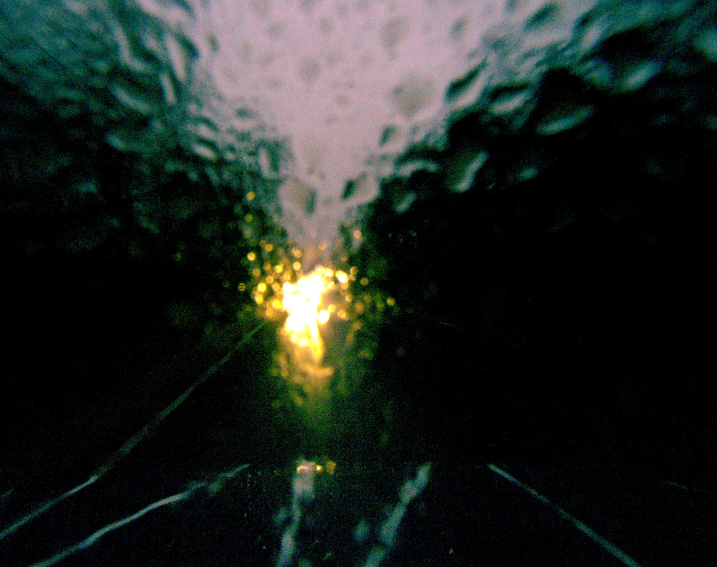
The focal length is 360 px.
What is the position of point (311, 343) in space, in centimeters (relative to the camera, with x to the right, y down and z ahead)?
(-124, 157, 928)

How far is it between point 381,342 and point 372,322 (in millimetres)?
4426

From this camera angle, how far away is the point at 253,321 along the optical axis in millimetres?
15304

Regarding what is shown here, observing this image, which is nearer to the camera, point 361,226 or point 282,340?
point 282,340

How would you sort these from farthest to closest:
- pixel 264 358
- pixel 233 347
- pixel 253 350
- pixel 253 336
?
pixel 253 336 > pixel 233 347 > pixel 253 350 > pixel 264 358

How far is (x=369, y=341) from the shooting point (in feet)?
32.3

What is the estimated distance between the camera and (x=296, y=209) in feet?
118

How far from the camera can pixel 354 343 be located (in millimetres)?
9229

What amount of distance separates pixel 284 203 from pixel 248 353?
30.6 metres

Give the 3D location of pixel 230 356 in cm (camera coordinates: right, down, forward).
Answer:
(-292, 167, 786)

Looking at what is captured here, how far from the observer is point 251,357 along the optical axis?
25.6ft

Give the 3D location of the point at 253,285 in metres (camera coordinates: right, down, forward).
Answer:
(-16.38, 0.28, 54.21)

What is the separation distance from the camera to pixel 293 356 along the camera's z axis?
800 cm

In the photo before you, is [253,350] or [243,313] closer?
[253,350]

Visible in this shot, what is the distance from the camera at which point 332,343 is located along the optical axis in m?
9.43

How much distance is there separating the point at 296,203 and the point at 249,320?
72.5 ft

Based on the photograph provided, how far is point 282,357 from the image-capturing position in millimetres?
7592

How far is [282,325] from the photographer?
44.0ft

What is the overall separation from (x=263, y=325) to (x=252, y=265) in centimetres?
4065

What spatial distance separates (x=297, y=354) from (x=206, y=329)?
285 cm

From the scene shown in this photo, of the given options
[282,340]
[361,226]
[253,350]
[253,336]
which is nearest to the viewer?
[253,350]

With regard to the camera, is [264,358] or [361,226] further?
[361,226]

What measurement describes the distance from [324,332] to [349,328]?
3.75ft
